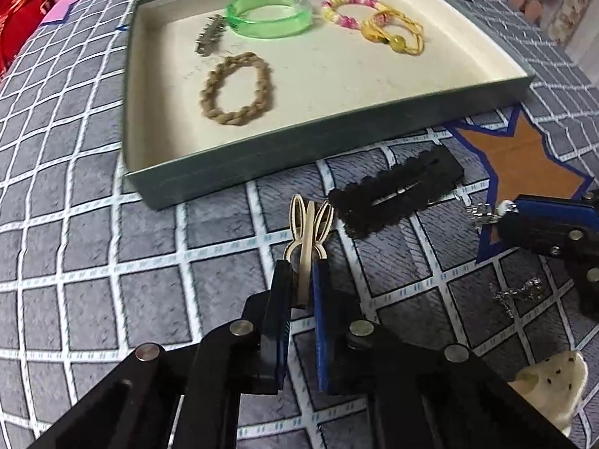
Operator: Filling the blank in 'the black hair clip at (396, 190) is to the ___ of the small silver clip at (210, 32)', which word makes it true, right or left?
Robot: right
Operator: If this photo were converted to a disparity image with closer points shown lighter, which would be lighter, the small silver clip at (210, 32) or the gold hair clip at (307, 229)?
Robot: the gold hair clip
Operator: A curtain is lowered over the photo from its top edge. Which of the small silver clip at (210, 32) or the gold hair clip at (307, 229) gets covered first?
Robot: the small silver clip
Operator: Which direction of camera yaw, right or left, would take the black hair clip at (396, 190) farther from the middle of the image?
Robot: left
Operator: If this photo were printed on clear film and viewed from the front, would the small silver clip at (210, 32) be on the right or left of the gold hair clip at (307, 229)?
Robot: left
